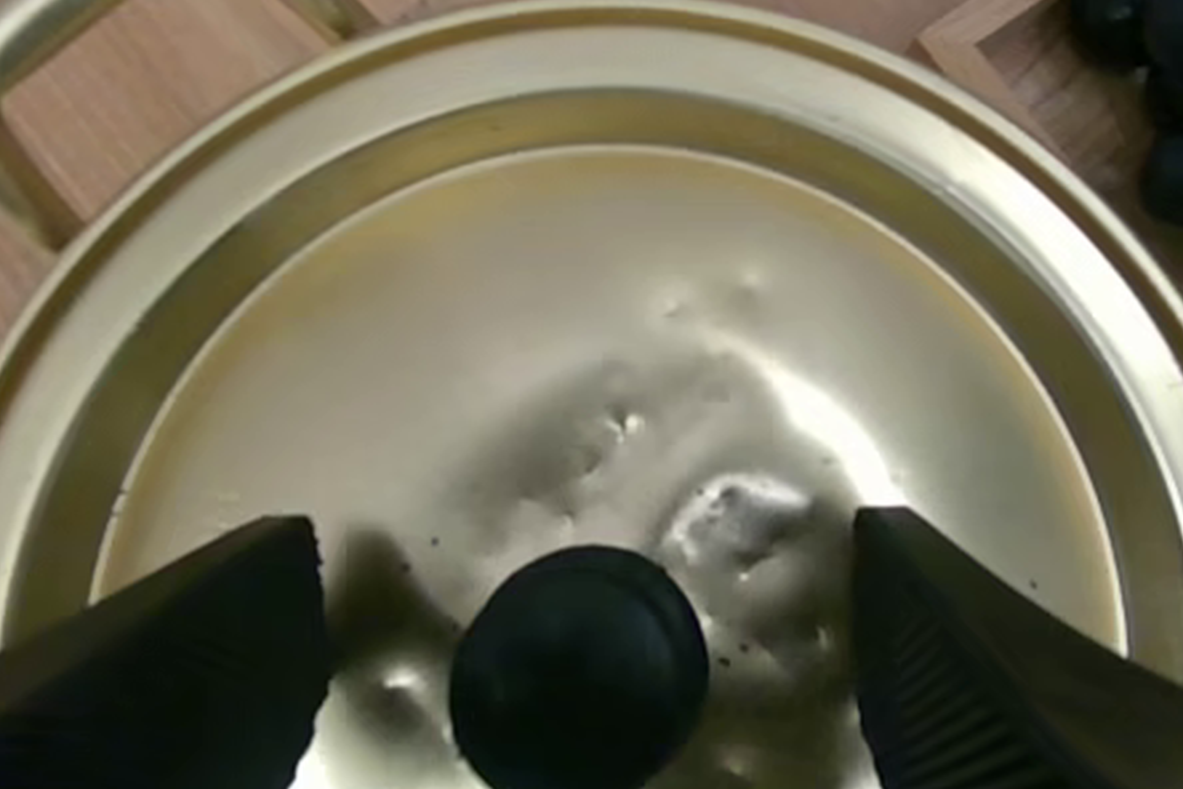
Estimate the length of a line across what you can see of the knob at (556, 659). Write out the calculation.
True span: about 2.4 cm
Opposite edges: (492, 595), (663, 766)
Apparent span = sqrt((663 - 492)^2 + (766 - 595)^2) = 242 px
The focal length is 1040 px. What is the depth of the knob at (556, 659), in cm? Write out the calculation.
Distance = focal length * true span / apparent span = 1040 * 2.4 / 242 = 10.3 cm
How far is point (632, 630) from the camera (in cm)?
10.1
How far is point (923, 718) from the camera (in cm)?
9.7
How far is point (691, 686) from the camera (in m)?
0.105
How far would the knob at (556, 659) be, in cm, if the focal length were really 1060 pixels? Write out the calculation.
Distance = focal length * true span / apparent span = 1060 * 2.4 / 242 = 10.5 cm
